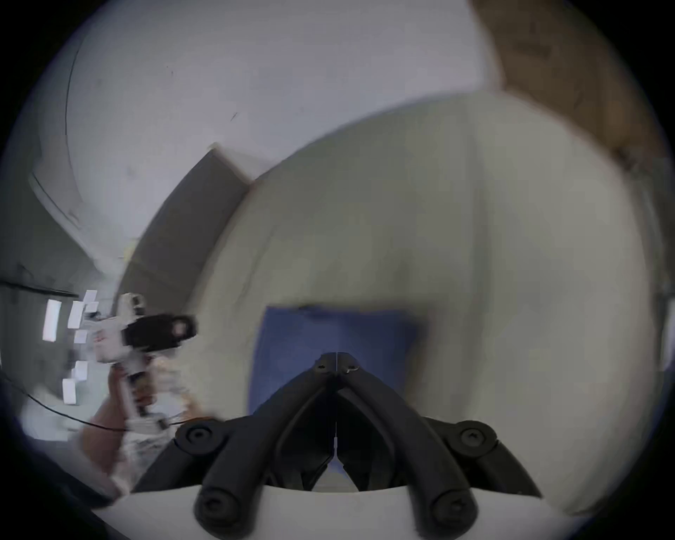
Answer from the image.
Question: Where along the depth axis is the spot at (311, 196), counting from the camera? (in inches)
Answer: 20.2 inches

Question: What's the depth to the spot at (483, 354)? (in inches)
Answer: 5.8 inches

Question: How far is the spot at (245, 271) from where the picture was taken? (in inches)
Answer: 20.7 inches

Question: I want the one farther from the camera, the spot at (186, 257) or the spot at (501, 275).
Answer: the spot at (186, 257)

Question: How far back from the lens is the spot at (223, 339)? (in inches)
Answer: 16.9 inches

Question: Find the depth of the spot at (503, 360). (in inches)
Answer: 5.2 inches

